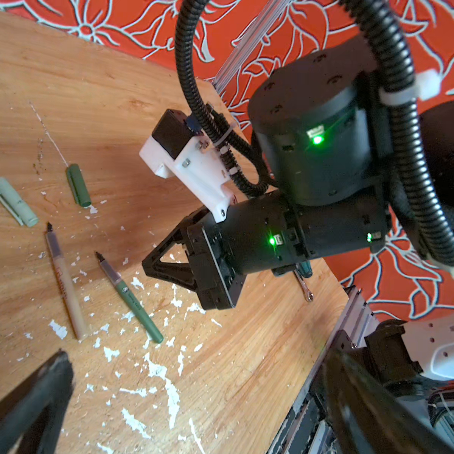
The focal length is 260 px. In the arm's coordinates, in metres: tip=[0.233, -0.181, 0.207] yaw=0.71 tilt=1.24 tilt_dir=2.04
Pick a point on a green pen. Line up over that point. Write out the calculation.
Green pen: pixel (113, 275)
Spot straight below the gripper: (61, 414)
Error right in the image: about 0.020 m
Error up in the image: about 0.128 m
Image right, in the arm's axes = (cos(yaw), sin(yaw)) = (cos(0.71), sin(0.71)) = (0.758, 0.652)
Image up, in the arm's axes = (-sin(yaw), cos(yaw)) = (-0.652, 0.758)
Move = error right * image right + error up * image up = 0.020 * (0.758, 0.652) + 0.128 * (-0.652, 0.758) = (-0.068, 0.110) m
Goal = tip + move = (0.233, -0.181) + (-0.068, 0.110) = (0.165, -0.071) m
Distance to move = sqrt((-0.068)^2 + 0.110^2) = 0.129 m
Lined up before moving (within 0.02 m)? 0.129 >= 0.02, so no
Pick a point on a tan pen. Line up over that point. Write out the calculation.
Tan pen: pixel (80, 328)
Spot straight below the gripper: (61, 414)
Error right in the image: about -0.003 m
Error up in the image: about 0.064 m
Image right, in the arm's axes = (cos(yaw), sin(yaw)) = (cos(0.71), sin(0.71)) = (0.758, 0.652)
Image up, in the arm's axes = (-sin(yaw), cos(yaw)) = (-0.652, 0.758)
Move = error right * image right + error up * image up = -0.003 * (0.758, 0.652) + 0.064 * (-0.652, 0.758) = (-0.044, 0.047) m
Goal = tip + move = (0.233, -0.181) + (-0.044, 0.047) = (0.189, -0.134) m
Distance to move = sqrt((-0.044)^2 + 0.047^2) = 0.064 m
Lined up before moving (within 0.02 m)? 0.064 >= 0.02, so no
